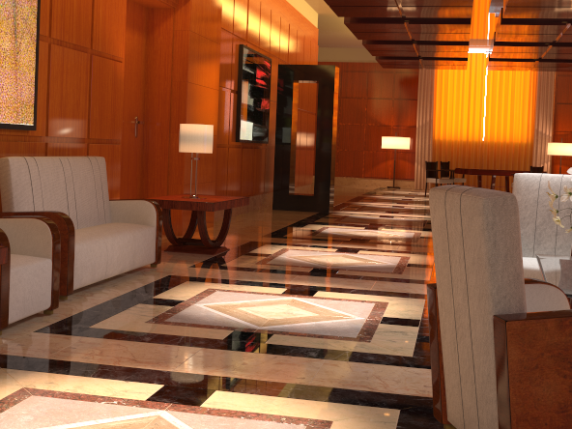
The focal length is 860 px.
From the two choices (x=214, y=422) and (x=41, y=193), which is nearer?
(x=214, y=422)

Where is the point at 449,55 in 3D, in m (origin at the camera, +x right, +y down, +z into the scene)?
(3.66, -3.56, 19.06)

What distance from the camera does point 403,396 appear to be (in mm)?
3838

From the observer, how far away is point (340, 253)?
29.3 ft

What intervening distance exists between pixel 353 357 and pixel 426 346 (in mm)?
555

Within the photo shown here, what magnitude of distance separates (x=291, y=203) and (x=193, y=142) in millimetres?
6424

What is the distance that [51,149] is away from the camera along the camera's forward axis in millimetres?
6948

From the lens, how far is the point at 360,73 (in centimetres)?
2576

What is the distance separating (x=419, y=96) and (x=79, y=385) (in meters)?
22.5

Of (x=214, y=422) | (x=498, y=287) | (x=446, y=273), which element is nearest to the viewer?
(x=498, y=287)

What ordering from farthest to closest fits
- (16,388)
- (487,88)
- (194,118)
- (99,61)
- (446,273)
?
1. (487,88)
2. (194,118)
3. (99,61)
4. (16,388)
5. (446,273)

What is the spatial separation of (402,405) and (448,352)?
1.89ft

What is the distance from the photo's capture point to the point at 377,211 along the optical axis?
609 inches

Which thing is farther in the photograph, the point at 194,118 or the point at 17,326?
the point at 194,118

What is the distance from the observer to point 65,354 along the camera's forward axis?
4306mm

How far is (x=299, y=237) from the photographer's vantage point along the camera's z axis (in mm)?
10393

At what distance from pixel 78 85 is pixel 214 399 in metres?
4.42

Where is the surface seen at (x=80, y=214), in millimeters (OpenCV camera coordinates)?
(-1610, 3, 6692)

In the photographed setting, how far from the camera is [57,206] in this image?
6.32 metres

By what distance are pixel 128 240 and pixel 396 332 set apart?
2441mm

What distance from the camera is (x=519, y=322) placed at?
2.68m

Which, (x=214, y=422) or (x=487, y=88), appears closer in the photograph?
(x=214, y=422)

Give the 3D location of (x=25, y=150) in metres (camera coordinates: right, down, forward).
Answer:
(-2.00, -0.49, 6.53)
